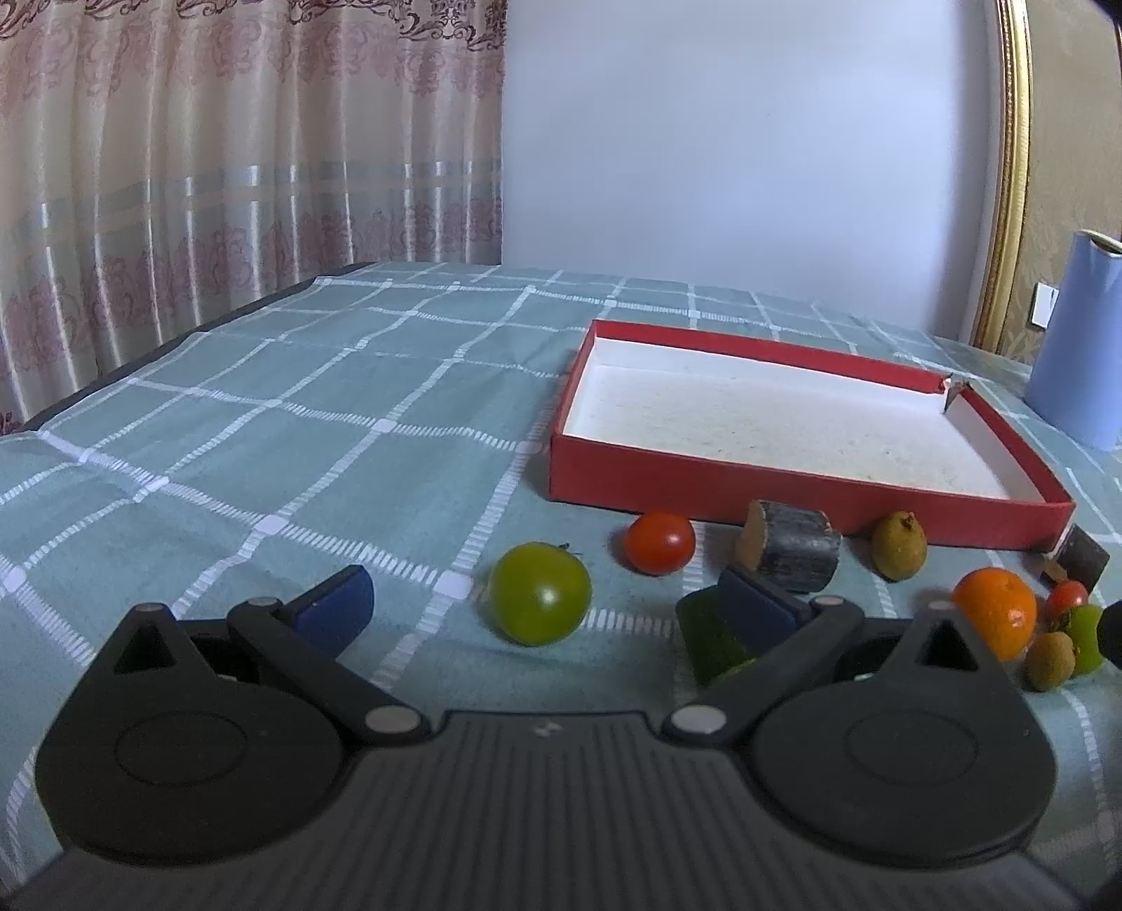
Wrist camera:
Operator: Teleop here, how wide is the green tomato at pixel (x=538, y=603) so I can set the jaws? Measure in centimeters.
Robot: 3.4 centimeters
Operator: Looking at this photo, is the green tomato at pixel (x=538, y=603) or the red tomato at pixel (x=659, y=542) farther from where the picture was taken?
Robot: The red tomato.
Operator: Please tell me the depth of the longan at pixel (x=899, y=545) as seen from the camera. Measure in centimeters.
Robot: Looks like 18.5 centimeters.
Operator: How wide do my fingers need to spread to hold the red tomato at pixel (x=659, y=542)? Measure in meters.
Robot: Around 0.030 meters, I'd say.
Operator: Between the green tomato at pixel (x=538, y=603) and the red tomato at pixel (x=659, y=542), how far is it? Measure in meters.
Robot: Looks like 0.059 meters.
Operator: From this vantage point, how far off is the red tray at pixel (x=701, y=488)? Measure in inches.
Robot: Maybe 8.5 inches.
